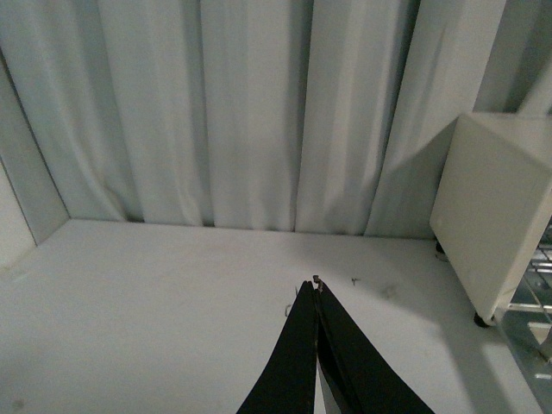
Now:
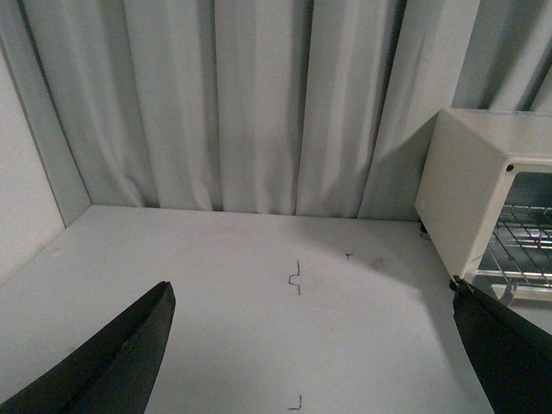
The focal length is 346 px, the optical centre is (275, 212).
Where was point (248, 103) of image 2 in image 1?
[240, 106]
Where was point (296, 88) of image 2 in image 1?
[295, 89]
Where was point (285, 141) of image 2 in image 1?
[282, 150]
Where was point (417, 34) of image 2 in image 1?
[435, 25]
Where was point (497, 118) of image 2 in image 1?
[529, 124]
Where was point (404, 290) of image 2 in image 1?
[421, 324]
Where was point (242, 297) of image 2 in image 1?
[230, 333]
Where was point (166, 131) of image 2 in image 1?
[148, 138]
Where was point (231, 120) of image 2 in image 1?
[221, 125]
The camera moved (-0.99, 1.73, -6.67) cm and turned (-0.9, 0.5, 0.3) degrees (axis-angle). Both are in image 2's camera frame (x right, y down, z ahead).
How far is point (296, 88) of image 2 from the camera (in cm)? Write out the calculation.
Match in image 1: (295, 89)
Lens distortion: small
Without the rotation = (295, 89) rotated by (0.9, -0.5, -0.3) degrees = (291, 83)
Disparity in x = 291 - 296 = -5 px, too small to triangulate
Depth ≈ 50.4 cm
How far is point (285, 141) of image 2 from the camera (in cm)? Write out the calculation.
Match in image 1: (282, 150)
Lens distortion: small
Without the rotation = (282, 150) rotated by (0.9, -0.5, -0.3) degrees = (279, 144)
Disparity in x = 279 - 285 = -6 px, too small to triangulate
Depth ≈ 54.9 cm
